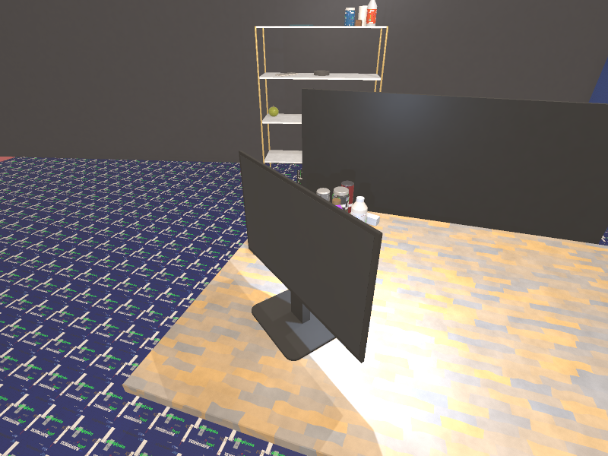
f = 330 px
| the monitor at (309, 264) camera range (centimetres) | 73 |
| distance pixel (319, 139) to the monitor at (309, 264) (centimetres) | 112 |
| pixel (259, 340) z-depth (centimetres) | 85 |
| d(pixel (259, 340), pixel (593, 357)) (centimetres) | 82 |
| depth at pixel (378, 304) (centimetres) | 96 |
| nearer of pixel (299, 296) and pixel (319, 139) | pixel (299, 296) |
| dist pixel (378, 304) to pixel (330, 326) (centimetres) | 27 |
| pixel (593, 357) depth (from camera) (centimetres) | 80 |
